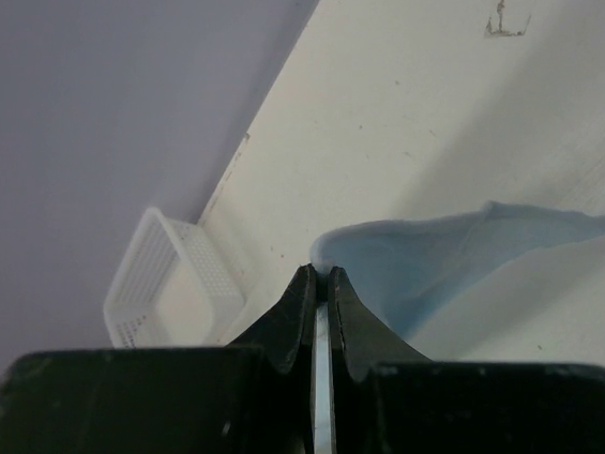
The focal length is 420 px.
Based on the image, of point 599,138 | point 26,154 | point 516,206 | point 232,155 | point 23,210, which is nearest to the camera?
point 599,138

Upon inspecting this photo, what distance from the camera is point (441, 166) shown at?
1.646ft

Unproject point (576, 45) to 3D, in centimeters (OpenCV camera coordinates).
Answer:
(27.1, -18.0, 39.8)

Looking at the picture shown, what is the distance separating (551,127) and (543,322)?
0.671 feet

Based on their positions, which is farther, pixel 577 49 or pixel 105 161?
pixel 105 161

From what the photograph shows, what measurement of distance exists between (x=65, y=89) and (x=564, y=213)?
1.967 feet

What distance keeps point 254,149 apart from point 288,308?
65.1cm

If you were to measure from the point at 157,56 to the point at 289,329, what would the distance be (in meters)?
0.579

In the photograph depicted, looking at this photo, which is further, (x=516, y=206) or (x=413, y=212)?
(x=413, y=212)

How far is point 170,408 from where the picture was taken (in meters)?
0.032

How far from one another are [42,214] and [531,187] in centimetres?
68.3

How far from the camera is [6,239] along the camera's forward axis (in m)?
0.662

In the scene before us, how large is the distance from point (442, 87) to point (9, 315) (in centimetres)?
82.7

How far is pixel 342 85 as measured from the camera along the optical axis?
0.596m

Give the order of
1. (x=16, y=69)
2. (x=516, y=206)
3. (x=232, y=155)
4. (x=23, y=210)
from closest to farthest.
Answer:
(x=516, y=206), (x=16, y=69), (x=23, y=210), (x=232, y=155)

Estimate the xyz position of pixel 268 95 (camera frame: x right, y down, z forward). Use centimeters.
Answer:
(-5.6, -21.7, 70.1)

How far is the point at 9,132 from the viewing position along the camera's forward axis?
1.788 feet

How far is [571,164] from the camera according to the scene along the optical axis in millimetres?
406

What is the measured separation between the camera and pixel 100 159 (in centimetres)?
64.7

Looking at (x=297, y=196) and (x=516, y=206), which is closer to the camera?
(x=516, y=206)

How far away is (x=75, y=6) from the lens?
1.578 feet

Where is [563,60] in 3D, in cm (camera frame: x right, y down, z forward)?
(26.3, -16.8, 40.6)

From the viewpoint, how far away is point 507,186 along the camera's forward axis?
17.73 inches
